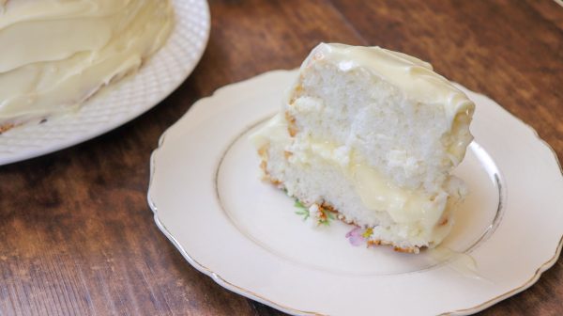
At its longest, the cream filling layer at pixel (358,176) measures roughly 8.8 centimeters.
